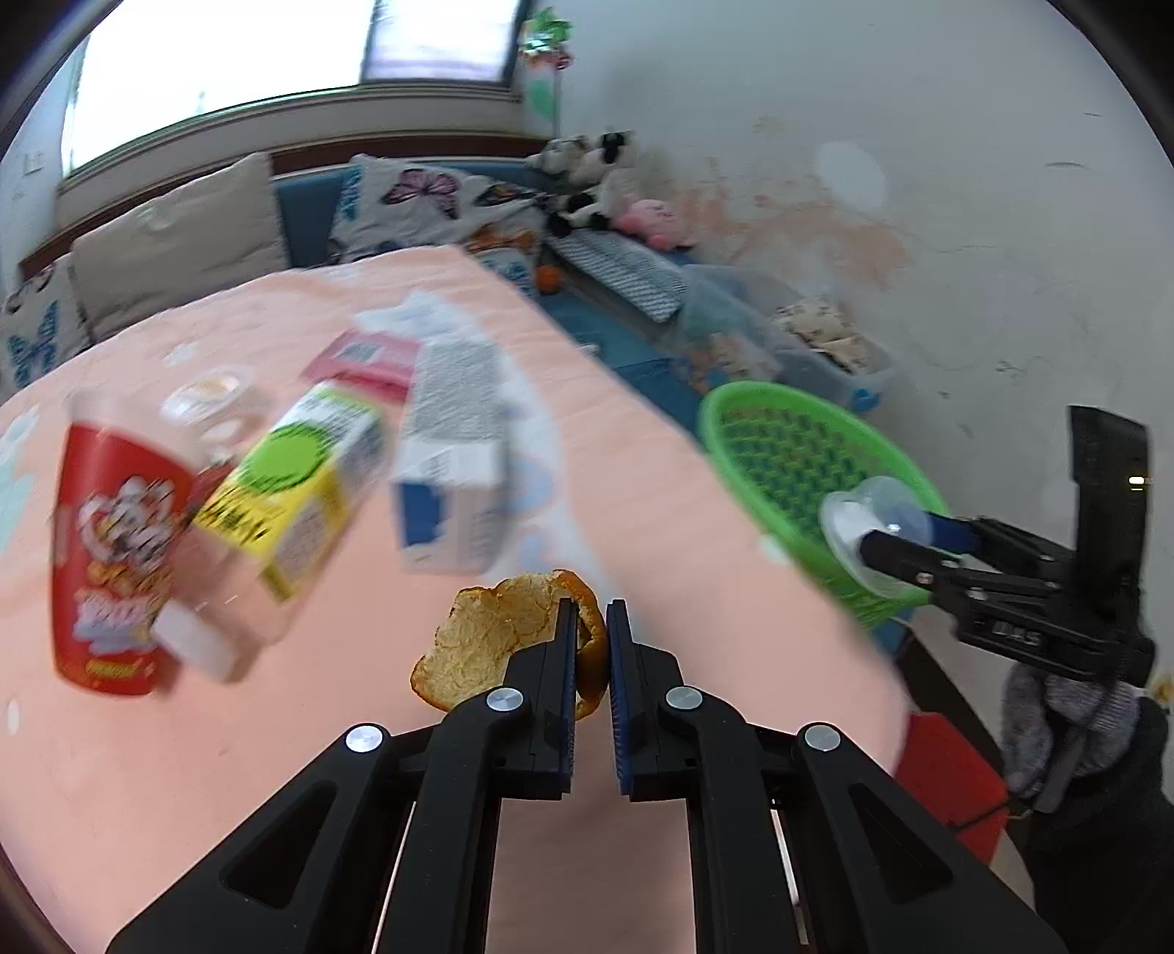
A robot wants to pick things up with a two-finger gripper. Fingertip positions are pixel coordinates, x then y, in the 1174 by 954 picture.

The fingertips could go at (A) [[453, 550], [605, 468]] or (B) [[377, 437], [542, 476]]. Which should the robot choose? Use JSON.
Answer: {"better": "B", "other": "slips"}

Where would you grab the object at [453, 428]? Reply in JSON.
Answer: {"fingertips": [[391, 445], [517, 449]]}

